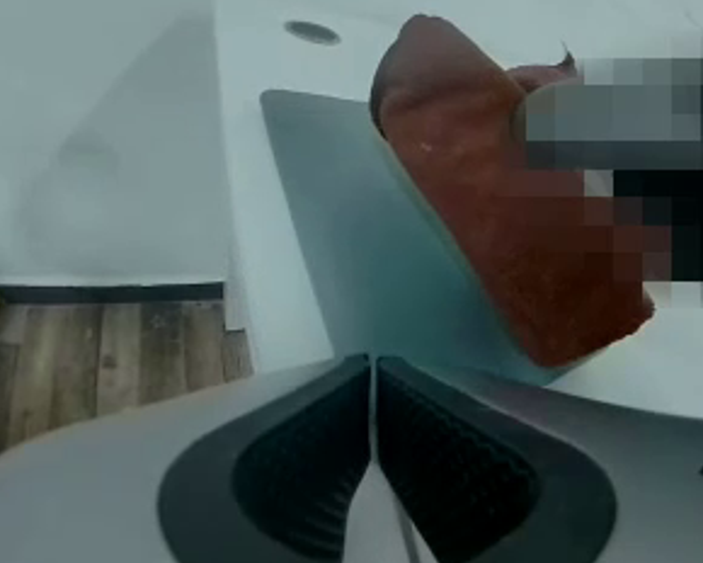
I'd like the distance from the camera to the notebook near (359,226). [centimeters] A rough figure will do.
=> The notebook near (359,226) sits about 20 cm away.
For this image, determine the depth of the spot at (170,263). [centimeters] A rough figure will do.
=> Close to 84 cm.
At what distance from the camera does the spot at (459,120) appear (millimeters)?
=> It's about 136 mm away.
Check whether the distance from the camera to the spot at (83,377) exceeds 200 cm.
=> no
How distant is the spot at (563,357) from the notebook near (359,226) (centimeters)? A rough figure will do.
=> It's about 12 cm.
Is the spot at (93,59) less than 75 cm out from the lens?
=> yes
